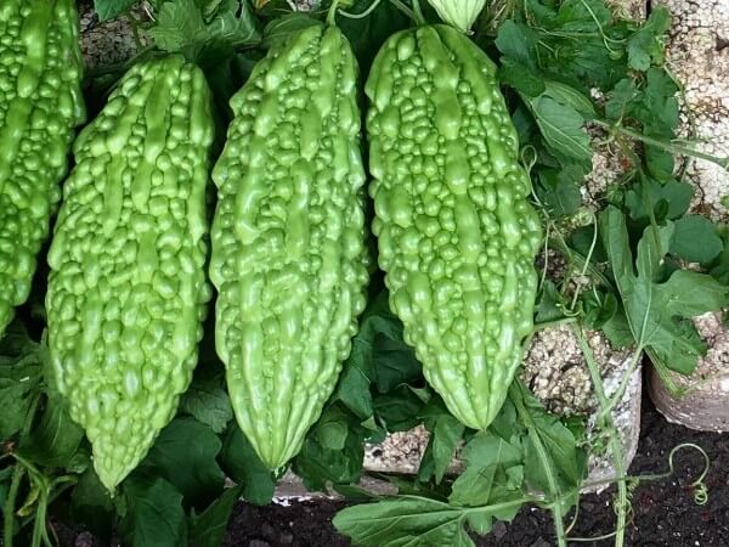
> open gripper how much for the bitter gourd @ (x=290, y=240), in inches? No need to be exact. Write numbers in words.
three inches
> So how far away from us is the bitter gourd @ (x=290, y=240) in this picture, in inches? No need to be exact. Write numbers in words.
twenty-five inches
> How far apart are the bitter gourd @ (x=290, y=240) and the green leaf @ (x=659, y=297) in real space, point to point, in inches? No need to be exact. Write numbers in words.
eight inches
